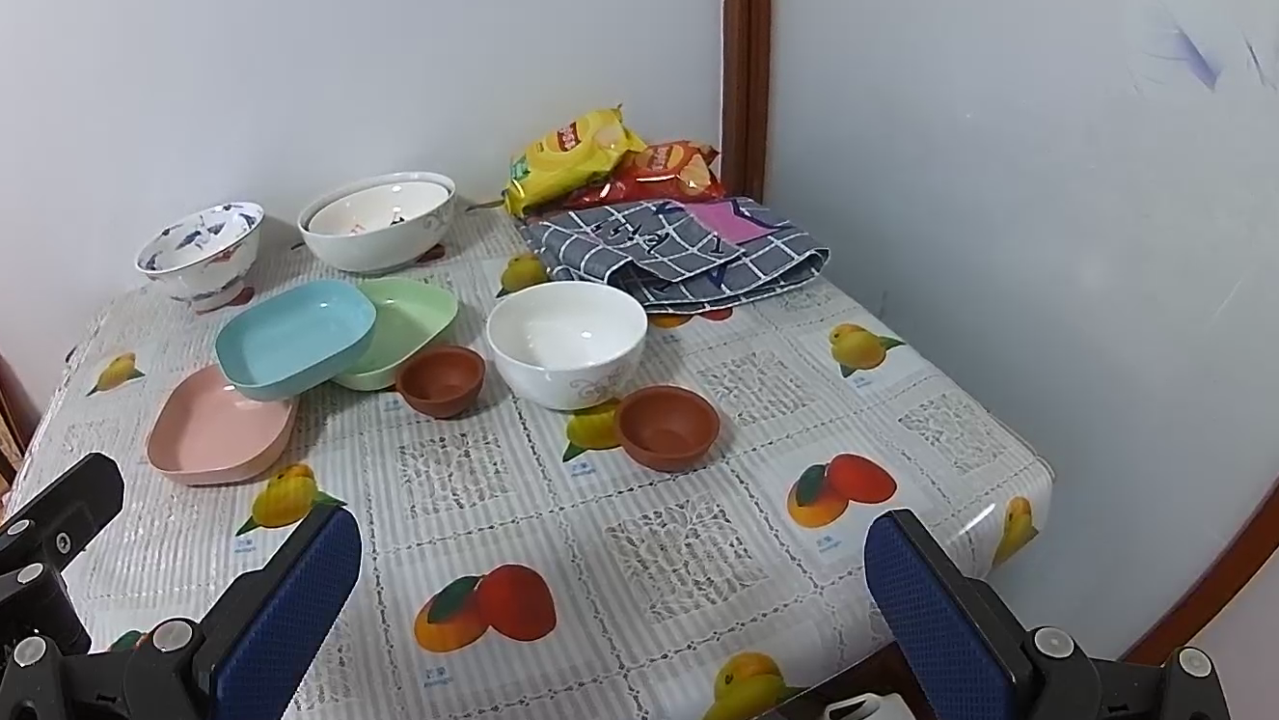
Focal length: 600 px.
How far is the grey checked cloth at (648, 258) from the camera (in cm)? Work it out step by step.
True size ≈ 28.8 cm
Edges: (543, 263), (827, 250)
Apparent size = √((827 - 543)² + (263 - 250)²) = 284 px
Distance = focal length × true size / apparent size = 600 × 28.8 / 284 = 60.8 cm
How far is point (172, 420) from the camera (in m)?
0.417
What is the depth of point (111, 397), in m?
0.461
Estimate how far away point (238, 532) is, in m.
0.349
